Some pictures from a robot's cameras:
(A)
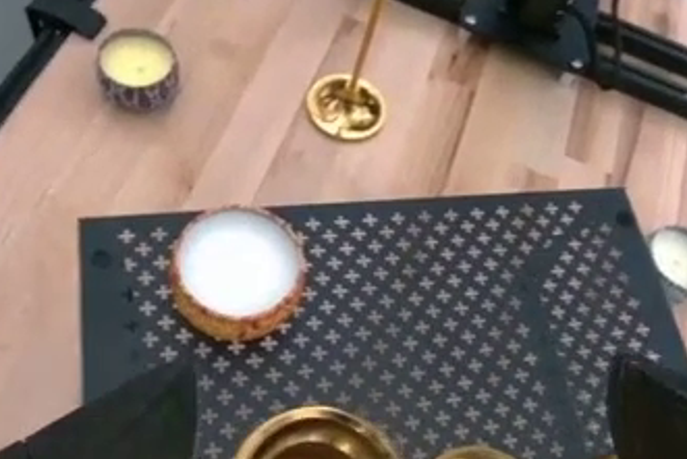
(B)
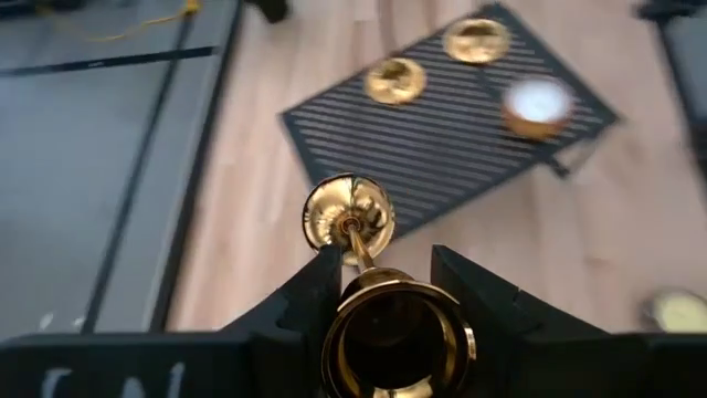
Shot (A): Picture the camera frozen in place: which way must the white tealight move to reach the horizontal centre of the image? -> Right.
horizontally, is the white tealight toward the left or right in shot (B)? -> Right.
